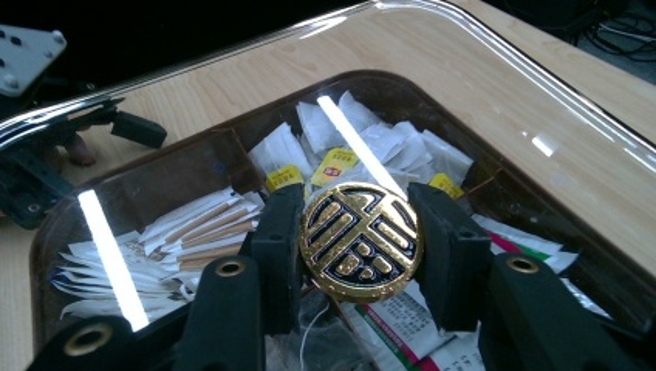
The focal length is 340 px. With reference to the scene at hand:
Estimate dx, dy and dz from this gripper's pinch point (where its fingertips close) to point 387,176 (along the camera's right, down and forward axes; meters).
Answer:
(0.027, -0.012, 0.090)

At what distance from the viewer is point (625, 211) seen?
241 mm

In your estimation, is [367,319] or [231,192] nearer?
[367,319]

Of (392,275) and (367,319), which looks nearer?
(392,275)

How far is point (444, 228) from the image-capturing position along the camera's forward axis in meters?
0.076

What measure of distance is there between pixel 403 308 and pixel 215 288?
134mm

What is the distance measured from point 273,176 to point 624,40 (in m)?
1.832

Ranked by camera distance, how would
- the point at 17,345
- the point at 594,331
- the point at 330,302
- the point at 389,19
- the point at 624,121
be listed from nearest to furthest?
1. the point at 594,331
2. the point at 330,302
3. the point at 17,345
4. the point at 624,121
5. the point at 389,19

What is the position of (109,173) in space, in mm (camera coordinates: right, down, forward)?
(-135, -7, 206)

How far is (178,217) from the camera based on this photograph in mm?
219

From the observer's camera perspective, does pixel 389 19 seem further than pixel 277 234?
Yes

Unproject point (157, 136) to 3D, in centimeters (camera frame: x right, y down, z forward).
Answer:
(-14.8, -4.2, 29.2)

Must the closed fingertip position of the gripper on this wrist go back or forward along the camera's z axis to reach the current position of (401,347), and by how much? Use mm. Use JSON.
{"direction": "forward", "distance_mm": 42}

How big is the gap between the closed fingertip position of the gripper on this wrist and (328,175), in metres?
0.107

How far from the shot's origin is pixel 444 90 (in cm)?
32.7

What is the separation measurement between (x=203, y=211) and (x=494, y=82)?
29.4 cm

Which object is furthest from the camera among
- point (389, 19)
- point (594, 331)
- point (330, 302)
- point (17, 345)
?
point (389, 19)

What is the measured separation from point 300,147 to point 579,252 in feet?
0.566

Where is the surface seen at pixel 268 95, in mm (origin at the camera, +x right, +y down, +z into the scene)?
(-60, -91, 339)

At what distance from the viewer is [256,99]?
336 millimetres

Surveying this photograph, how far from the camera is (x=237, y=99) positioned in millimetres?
338

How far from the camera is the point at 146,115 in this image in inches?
13.11

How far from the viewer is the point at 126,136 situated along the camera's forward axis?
287mm

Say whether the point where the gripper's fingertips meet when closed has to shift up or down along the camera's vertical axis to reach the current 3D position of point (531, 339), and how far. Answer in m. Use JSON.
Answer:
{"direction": "down", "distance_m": 0.017}

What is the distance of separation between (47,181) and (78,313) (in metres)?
0.096

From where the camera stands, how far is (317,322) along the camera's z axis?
156mm

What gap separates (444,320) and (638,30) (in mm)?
1989
